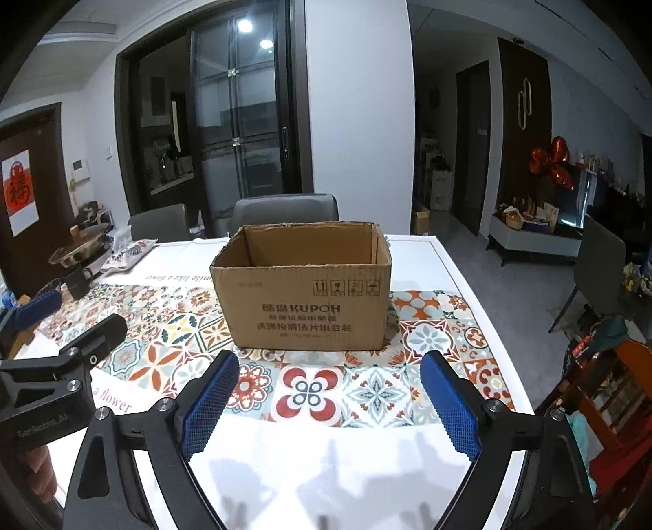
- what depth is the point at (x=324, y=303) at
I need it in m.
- It's roughly 0.321 metres from the lens.
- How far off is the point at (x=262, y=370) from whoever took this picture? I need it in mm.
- Its depth is about 349 millimetres.
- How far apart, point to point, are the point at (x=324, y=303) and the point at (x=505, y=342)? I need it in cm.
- I get 146.3 centimetres.
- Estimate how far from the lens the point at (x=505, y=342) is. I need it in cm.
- Maybe 124.1 centimetres.
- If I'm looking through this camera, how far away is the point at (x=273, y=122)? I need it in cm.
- About 131.8 centimetres.
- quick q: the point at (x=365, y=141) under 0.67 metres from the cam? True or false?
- False.
